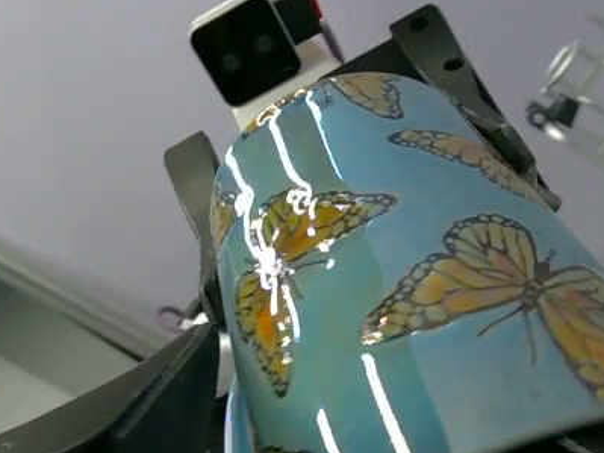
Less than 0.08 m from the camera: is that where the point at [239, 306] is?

No

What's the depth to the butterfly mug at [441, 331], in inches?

Maybe 3.5 in.

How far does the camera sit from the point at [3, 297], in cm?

357.8 cm.

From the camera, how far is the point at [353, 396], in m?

Roughly 0.091 m.

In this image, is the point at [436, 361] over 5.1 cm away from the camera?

Yes

